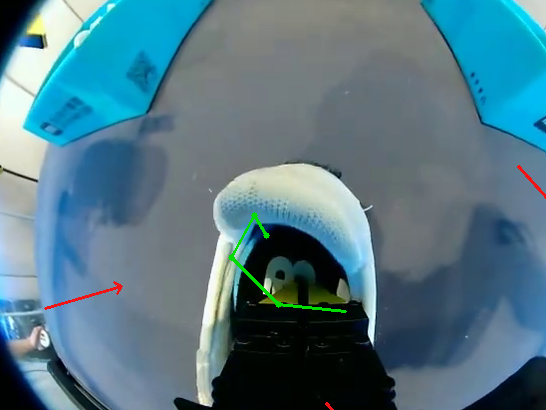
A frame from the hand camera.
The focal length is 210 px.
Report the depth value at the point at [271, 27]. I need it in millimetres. ~203 millimetres.
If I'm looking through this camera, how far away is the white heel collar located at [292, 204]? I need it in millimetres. ~82 millimetres.
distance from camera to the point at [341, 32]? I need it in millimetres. ~185 millimetres.
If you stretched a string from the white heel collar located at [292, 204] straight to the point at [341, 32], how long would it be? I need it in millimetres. ~247 millimetres.
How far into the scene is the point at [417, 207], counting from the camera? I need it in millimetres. ~146 millimetres.
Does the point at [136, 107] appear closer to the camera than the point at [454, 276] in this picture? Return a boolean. False
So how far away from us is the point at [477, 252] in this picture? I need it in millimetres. ~127 millimetres.
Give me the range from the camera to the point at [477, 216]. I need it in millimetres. ~131 millimetres.
